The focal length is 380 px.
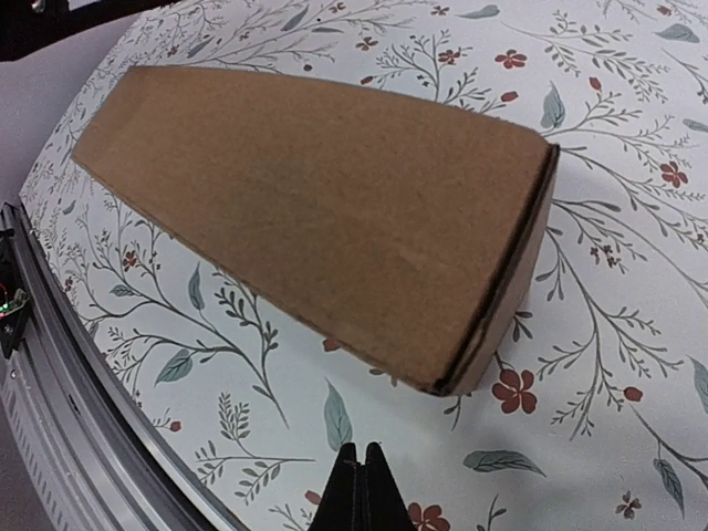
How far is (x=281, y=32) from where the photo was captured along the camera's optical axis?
0.837 feet

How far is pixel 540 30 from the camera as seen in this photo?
0.175 m

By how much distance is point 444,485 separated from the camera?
0.126m

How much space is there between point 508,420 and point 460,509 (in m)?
0.040

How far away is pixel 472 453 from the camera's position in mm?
127

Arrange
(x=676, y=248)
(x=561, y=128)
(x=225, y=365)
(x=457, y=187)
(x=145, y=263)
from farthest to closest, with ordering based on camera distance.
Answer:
(x=145, y=263)
(x=225, y=365)
(x=561, y=128)
(x=676, y=248)
(x=457, y=187)

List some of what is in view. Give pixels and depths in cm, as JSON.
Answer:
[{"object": "box", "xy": [321, 199], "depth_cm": 7.0}]

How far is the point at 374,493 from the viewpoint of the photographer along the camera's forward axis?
0.221 feet

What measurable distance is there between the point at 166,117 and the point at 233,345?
0.377 ft

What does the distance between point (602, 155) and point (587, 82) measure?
4.7cm

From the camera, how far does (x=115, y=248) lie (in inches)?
9.51

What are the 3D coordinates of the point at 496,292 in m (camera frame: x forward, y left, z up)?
(0.056, -0.022, -0.005)

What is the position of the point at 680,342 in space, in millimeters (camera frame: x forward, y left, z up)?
(108, -129, -31)

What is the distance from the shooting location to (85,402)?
0.209m

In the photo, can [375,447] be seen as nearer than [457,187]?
No

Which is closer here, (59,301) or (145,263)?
(145,263)

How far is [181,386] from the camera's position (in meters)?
0.182
